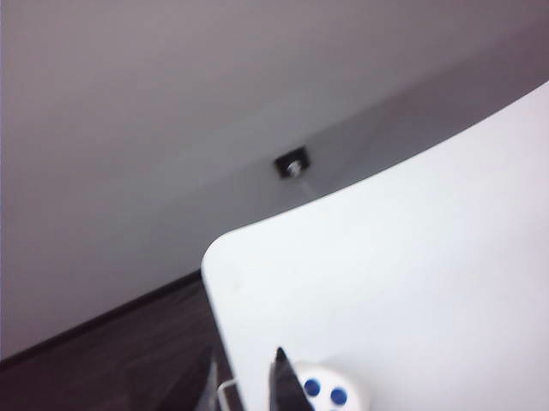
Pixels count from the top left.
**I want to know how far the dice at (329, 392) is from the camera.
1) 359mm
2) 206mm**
1) 359mm

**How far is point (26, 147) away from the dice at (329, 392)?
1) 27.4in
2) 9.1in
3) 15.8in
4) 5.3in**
1) 27.4in

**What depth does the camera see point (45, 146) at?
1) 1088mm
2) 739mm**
2) 739mm

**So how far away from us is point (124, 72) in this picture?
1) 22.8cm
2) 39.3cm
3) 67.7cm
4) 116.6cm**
3) 67.7cm

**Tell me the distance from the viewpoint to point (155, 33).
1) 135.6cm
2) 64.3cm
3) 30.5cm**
2) 64.3cm

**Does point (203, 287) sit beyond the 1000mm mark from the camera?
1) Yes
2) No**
1) Yes

